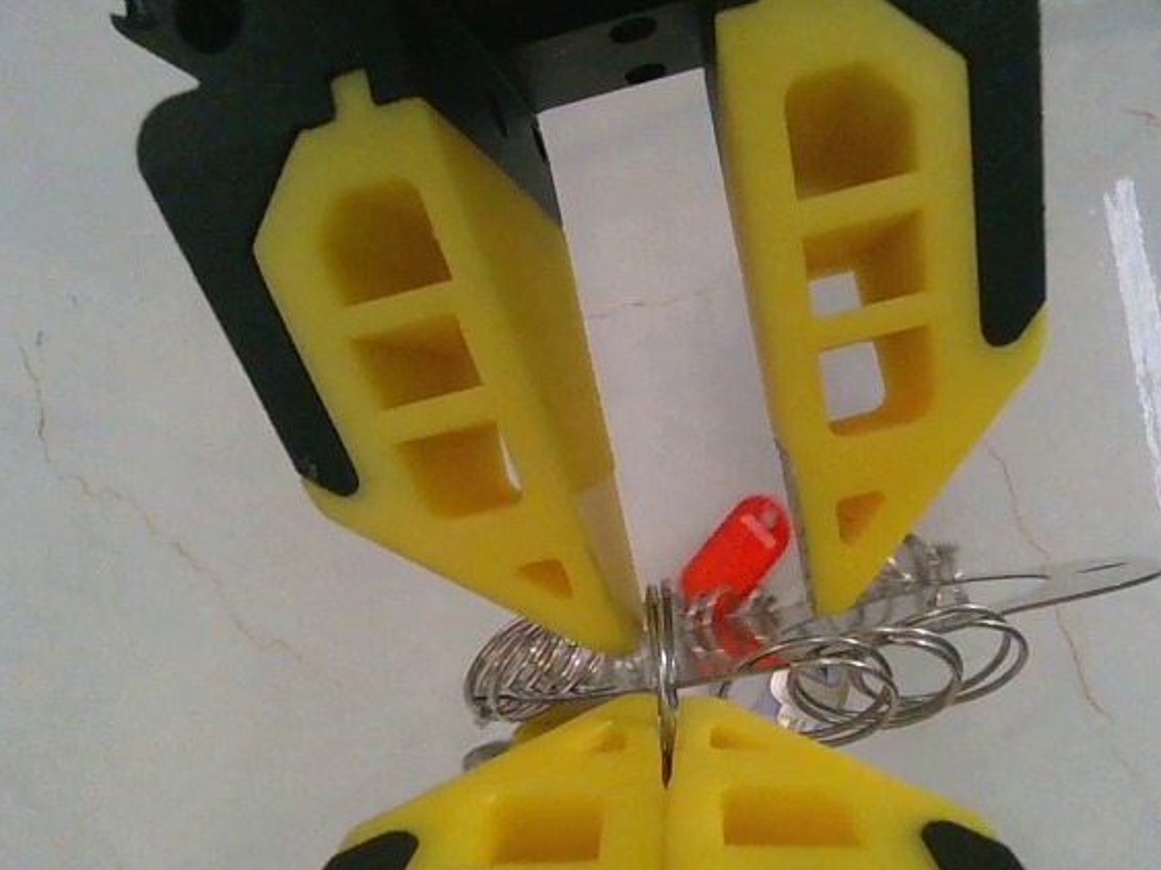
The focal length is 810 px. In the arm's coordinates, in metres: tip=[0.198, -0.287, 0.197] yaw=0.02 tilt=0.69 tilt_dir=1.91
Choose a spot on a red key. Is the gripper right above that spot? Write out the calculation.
Red key: at (751, 539)
Spot straight below the gripper: (811, 656)
Error right in the image: about -0.017 m
Error up in the image: about 0.037 m
Image right, in the arm's axes = (cos(yaw), sin(yaw)) = (cos(0.02), sin(0.02)) = (1.000, 0.020)
Image up, in the arm's axes = (-sin(yaw), cos(yaw)) = (-0.020, 1.000)
Move = error right * image right + error up * image up = -0.017 * (1.000, 0.020) + 0.037 * (-0.020, 1.000) = (-0.018, 0.037) m
New position = tip + move = (0.198, -0.287) + (-0.018, 0.037) = (0.180, -0.250) m
Distance to move = sqrt((-0.018)^2 + 0.037^2) = 0.041 m
Lined up (within 0.02 m)? 0.041 >= 0.02, so no
